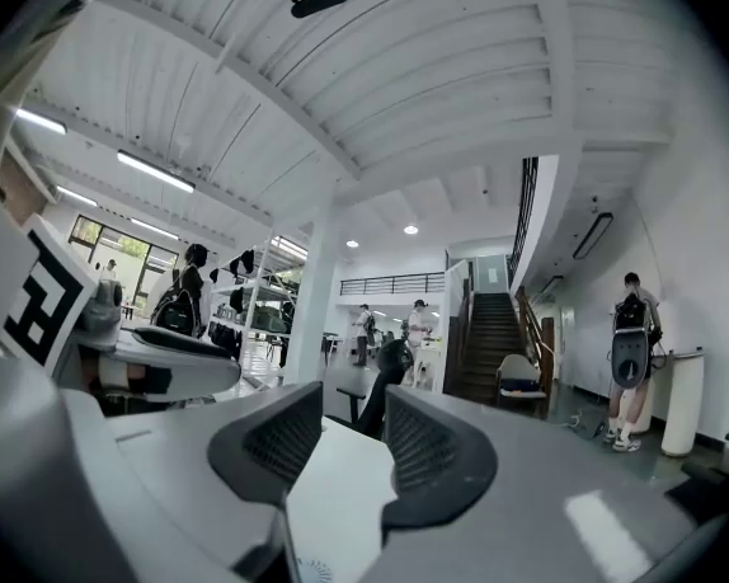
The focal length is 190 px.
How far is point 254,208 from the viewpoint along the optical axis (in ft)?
8.80

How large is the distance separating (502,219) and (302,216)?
5.95 metres

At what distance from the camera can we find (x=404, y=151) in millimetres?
1591

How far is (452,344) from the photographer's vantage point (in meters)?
2.64

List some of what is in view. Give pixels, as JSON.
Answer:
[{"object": "fan", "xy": [310, 582]}]

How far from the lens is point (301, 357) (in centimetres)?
161.8

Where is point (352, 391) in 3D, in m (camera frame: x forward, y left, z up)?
(1.316, 0.085, -0.742)

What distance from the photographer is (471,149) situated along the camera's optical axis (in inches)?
47.36

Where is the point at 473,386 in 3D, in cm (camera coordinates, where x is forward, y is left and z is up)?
(277.0, -181.2, -158.0)

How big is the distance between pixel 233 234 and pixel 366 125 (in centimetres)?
373.0

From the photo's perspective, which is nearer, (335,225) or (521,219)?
(335,225)

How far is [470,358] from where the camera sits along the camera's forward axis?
331.9cm

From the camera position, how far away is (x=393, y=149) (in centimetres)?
159.2

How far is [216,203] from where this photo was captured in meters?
2.60

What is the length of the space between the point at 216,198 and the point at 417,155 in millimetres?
2735

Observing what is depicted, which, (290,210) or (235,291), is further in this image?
(290,210)

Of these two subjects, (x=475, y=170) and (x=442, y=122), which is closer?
(x=442, y=122)

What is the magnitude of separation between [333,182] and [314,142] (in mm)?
693
